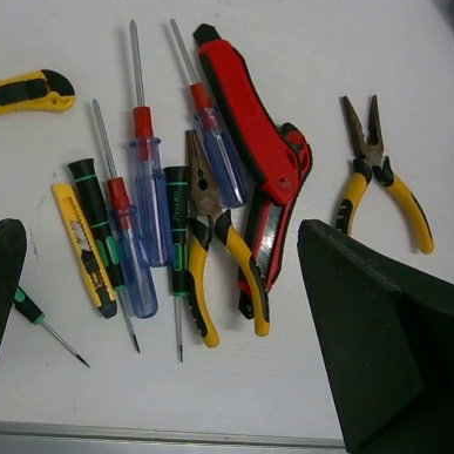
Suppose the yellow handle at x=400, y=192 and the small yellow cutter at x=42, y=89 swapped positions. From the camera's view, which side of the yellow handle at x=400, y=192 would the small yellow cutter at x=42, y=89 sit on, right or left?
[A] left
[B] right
[B]
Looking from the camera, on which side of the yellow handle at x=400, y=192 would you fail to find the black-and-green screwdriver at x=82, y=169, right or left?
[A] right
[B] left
[A]
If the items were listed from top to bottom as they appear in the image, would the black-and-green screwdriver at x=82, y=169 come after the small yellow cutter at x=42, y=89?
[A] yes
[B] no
[A]
